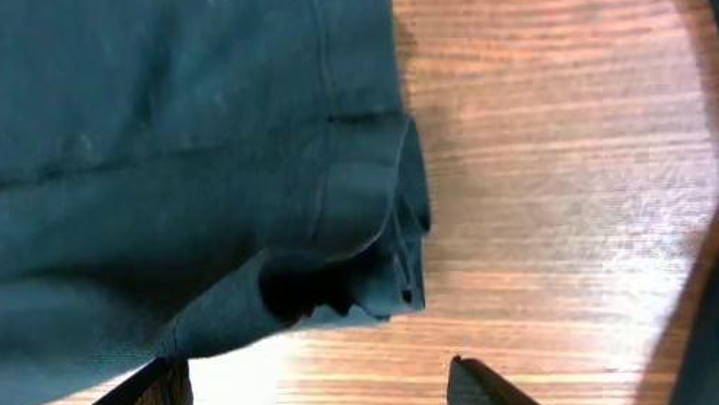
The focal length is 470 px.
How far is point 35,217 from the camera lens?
7.44 inches

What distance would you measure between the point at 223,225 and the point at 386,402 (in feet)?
0.341

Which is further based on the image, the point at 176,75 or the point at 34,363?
the point at 34,363

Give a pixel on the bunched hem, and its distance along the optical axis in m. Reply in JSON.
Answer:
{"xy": [352, 257], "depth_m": 0.170}

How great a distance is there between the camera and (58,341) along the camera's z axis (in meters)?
0.205

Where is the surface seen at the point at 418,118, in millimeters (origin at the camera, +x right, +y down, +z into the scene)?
(19, -28, 160)

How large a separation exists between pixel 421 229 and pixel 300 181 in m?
0.047

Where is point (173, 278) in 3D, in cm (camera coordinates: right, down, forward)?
(-7.8, 3.2, 19.1)

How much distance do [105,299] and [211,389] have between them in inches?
2.51

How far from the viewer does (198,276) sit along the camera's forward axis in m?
0.189

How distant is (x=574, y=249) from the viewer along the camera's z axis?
171 mm

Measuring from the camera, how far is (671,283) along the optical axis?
17.2 cm

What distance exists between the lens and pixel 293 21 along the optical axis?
152mm

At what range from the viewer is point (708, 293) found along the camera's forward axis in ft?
0.554

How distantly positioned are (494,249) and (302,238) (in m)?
0.070

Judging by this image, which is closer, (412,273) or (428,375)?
(412,273)

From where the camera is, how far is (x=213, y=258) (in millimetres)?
185
